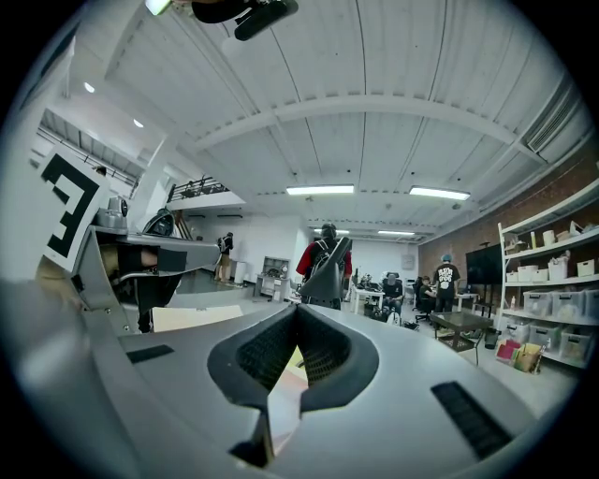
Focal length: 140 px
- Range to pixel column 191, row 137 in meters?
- 1.79 meters or so.
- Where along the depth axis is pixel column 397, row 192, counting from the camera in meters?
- Its depth is about 2.63 meters.
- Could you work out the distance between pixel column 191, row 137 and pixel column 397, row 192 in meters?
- About 4.17 meters.
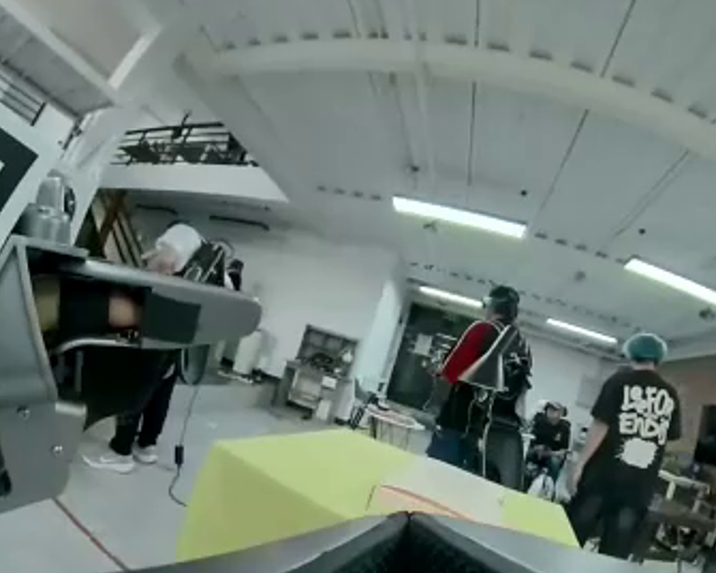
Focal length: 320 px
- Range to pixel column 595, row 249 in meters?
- 2.94 meters or so.
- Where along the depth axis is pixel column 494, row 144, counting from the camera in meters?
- Its depth is about 2.38 meters.
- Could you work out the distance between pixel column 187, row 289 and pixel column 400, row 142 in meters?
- About 2.99 meters.
